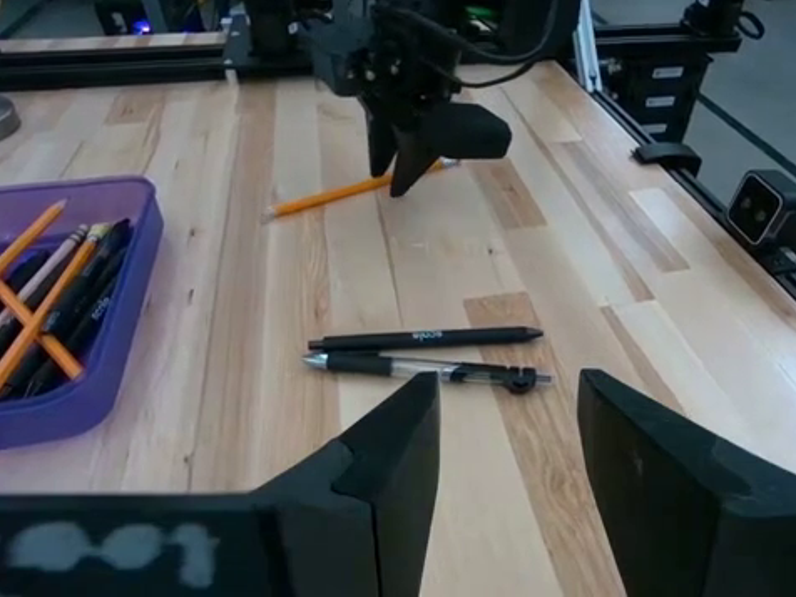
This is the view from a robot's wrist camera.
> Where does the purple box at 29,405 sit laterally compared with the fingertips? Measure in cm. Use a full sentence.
The left-right offset of the purple box at 29,405 with respect to the end effector is 22.1 centimetres left.
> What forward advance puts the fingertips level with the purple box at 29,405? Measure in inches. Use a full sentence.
In the pointing direction, the distance still to close between the jaws and the purple box at 29,405 is 5.1 inches.
